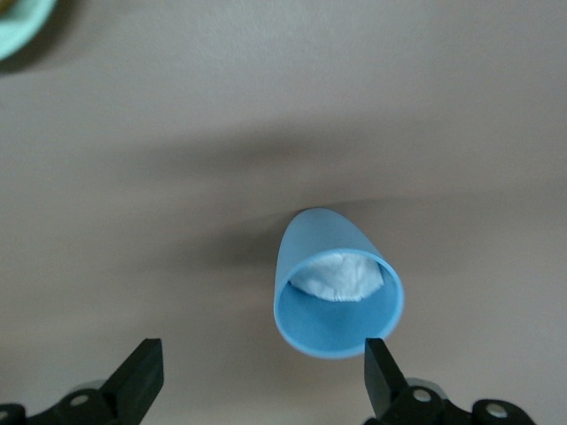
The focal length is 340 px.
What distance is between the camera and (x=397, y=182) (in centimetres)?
29.1

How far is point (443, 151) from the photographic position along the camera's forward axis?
0.929 feet

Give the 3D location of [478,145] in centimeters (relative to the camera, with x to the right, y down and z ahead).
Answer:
(16.0, -5.9, 28.3)

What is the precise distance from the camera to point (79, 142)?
0.865 feet

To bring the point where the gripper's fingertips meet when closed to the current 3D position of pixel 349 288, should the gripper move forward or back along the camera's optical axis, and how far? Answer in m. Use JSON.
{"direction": "forward", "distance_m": 0.098}

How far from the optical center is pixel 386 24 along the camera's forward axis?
24.6cm

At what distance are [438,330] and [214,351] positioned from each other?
230mm

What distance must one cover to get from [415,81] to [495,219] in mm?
147

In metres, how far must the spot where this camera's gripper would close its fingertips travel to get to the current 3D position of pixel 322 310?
0.106

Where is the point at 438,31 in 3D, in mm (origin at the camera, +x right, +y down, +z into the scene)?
(111, -136, 250)

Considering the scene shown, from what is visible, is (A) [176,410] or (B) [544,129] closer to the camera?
(B) [544,129]

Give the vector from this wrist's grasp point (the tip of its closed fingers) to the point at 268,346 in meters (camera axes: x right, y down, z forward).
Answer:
(-0.007, 0.070, 0.182)

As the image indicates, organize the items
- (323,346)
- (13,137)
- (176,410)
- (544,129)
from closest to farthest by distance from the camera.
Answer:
(323,346) < (13,137) < (544,129) < (176,410)

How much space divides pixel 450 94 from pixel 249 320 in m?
0.265

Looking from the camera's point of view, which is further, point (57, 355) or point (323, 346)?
point (57, 355)

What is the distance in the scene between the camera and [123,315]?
323mm

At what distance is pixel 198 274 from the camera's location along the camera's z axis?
0.312m

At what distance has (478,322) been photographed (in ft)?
1.154

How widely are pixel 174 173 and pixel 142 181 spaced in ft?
0.089

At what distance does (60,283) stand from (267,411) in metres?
0.251

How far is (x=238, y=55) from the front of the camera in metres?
0.248

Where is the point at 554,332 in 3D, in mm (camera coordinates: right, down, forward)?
(285, 124, 362)

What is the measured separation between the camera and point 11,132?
258mm

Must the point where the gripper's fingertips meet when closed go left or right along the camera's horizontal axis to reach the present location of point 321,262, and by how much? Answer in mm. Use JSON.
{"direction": "right", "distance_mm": 37}

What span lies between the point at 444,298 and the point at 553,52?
226 mm

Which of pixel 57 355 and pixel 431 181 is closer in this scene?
pixel 431 181

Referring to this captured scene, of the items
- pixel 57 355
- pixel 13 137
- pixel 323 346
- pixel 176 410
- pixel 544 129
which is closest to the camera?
pixel 323 346
